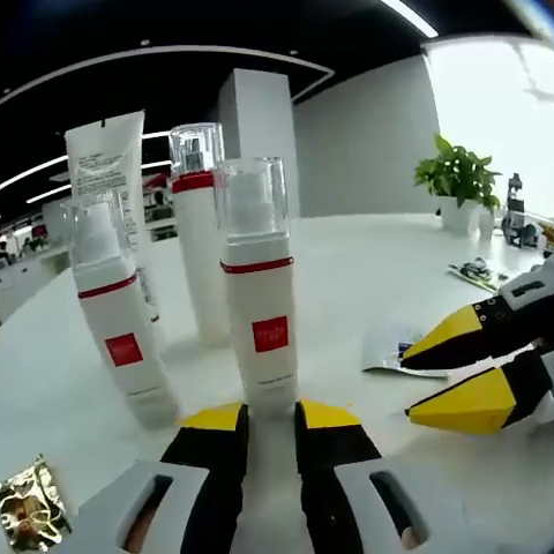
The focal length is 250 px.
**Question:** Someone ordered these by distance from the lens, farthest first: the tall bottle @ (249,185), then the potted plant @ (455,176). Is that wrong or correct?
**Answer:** wrong

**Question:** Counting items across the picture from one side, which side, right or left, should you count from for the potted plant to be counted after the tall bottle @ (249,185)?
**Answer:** left

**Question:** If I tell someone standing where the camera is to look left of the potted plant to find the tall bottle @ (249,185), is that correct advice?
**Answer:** yes

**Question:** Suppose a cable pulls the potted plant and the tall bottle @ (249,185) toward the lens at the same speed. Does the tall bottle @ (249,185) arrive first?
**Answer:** yes

